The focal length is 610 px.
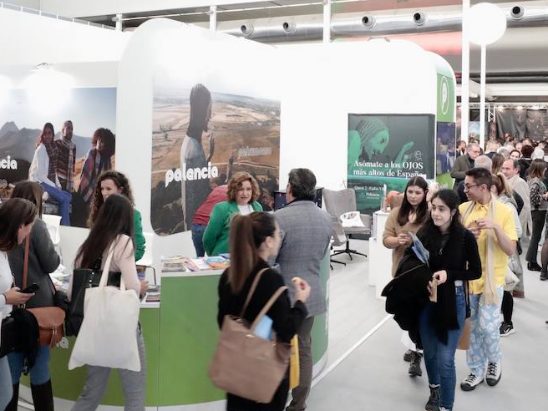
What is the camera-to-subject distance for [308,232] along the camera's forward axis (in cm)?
322

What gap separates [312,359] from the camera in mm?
3515

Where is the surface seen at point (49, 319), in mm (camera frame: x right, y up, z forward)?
(-1041, -525, 2940)

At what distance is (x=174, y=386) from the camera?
11.6ft

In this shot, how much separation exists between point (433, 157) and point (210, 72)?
378cm

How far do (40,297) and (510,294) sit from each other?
374cm

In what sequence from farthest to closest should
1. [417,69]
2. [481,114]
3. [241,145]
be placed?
[481,114] > [417,69] > [241,145]

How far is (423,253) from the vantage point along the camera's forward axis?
3135mm

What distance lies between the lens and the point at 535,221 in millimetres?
6841

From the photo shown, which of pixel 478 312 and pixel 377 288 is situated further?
pixel 377 288

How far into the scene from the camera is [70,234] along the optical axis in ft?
22.9

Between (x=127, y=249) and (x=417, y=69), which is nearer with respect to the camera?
(x=127, y=249)

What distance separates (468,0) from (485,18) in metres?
4.07

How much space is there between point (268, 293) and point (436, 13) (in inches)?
526

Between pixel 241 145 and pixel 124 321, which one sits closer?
pixel 124 321

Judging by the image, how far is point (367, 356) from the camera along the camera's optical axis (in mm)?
4563

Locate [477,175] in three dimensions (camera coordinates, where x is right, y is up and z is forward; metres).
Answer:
(1.22, 0.18, 3.63)

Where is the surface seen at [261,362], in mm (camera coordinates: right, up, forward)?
(-40, -555, 2225)

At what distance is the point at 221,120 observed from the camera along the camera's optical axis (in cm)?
710

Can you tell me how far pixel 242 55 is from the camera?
24.3 ft

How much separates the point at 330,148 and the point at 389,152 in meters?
0.95

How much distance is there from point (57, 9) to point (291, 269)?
1807 centimetres

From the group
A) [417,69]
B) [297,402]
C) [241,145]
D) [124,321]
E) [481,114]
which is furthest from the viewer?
[481,114]
